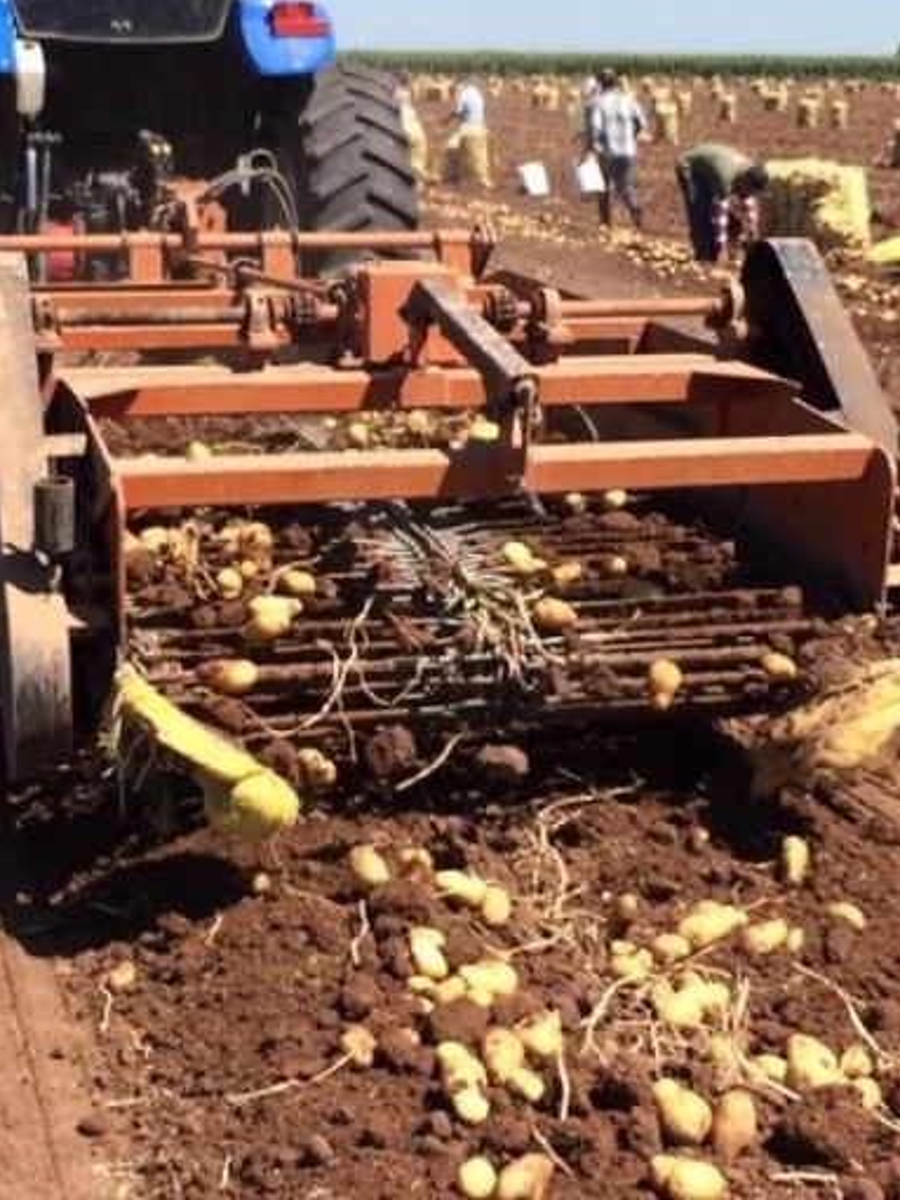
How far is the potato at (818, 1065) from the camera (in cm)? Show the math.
Edge pixels: (785, 1060), (839, 1060)
Physical size ≈ 10.0 cm
Size in pixels = 839 - 785 = 54 px
Focal length ≈ 1980 px
Distance = focal length × physical size / size in pixels = 1980 × 10.0 / 54 = 366.7 cm
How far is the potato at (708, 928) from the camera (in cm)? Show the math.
Edge pixels: (691, 949), (739, 908)
Physical size ≈ 13.1 cm
Size in pixels = √((739 - 691)² + (949 - 908)²) = 63 px
Distance = focal length × physical size / size in pixels = 1980 × 13.1 / 63 = 411.7 cm
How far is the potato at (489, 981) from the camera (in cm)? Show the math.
Edge pixels: (461, 966), (514, 993)
Physical size ≈ 11.8 cm
Size in pixels = √((514 - 461)² + (993 - 966)²) = 59 px
Distance = focal length × physical size / size in pixels = 1980 × 11.8 / 59 = 396.0 cm
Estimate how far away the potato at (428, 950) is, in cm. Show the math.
Edge pixels: (430, 927), (430, 980)
Physical size ≈ 10.6 cm
Size in pixels = 980 - 927 = 53 px
Distance = focal length × physical size / size in pixels = 1980 × 10.6 / 53 = 396.0 cm
